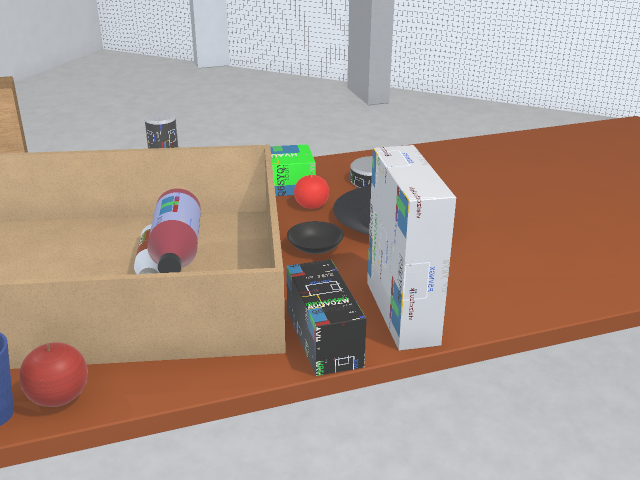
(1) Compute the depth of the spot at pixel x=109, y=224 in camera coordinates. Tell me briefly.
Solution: It's roughly 1.23 m from the lens.
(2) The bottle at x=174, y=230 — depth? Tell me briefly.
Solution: Around 1.00 m.
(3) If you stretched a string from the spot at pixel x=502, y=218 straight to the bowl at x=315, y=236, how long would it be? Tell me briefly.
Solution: That's roughly 0.32 m.
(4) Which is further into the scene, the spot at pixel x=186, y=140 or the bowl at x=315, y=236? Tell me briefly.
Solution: It would be the spot at pixel x=186, y=140.
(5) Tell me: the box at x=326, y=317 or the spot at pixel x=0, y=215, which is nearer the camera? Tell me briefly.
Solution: The box at x=326, y=317 is closer.
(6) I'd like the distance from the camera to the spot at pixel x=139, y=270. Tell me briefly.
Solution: Estimated at 1.05 m.
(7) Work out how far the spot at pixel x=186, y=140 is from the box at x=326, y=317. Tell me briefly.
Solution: Just about 2.56 m.
